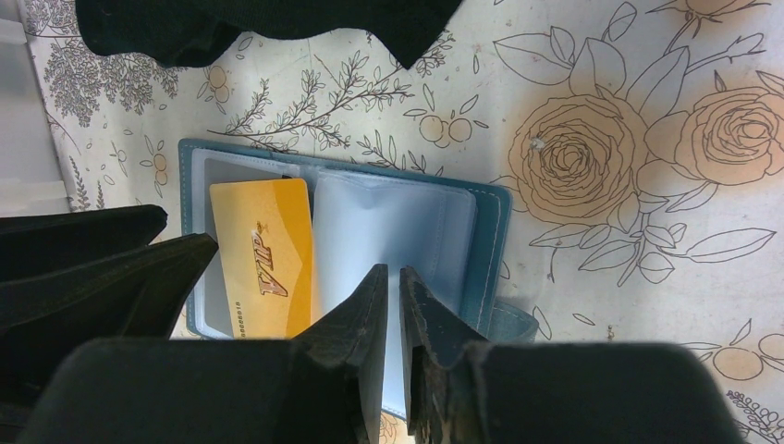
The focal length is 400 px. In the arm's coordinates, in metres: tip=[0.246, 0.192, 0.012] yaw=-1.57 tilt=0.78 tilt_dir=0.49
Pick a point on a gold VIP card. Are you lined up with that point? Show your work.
Gold VIP card: pixel (260, 208)
Where the gripper would land if it went straight down: (397, 273)
Error right in the image: about -0.061 m
Error up in the image: about 0.022 m
Image right, in the arm's axes = (cos(yaw), sin(yaw)) = (cos(-1.57), sin(-1.57)) = (0.001, -1.000)
Image up, in the arm's axes = (-sin(yaw), cos(yaw)) = (1.000, 0.001)
Move = error right * image right + error up * image up = -0.061 * (0.001, -1.000) + 0.022 * (1.000, 0.001) = (0.022, 0.061) m
Goal = tip + move = (0.246, 0.192) + (0.022, 0.061) = (0.268, 0.253) m
Distance to move = sqrt(0.022^2 + 0.061^2) = 0.065 m
Lined up (within 0.02 m)? 0.065 >= 0.02, so no
